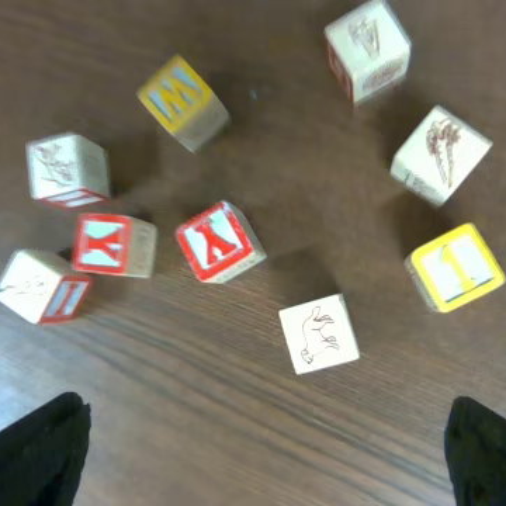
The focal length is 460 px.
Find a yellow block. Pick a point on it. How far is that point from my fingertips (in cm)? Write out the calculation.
Where the fingertips would meet: at (263, 418), depth ≈ 9.5 cm
Yellow block: at (176, 93), depth ≈ 23.4 cm
Forward = object depth − fingertip depth = 23.4 − 9.5 = 13.9 cm
Right of the fingertips ≈ -4.5 cm
Down from the fingertips ≈ -11.6 cm
Total distance = √(forward² + right² + down²) = √(13.9² + (-4.5)² + (-11.6)²) = 18.7 cm
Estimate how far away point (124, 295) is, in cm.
26.2
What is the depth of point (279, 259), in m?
0.25
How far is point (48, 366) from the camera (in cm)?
26.7
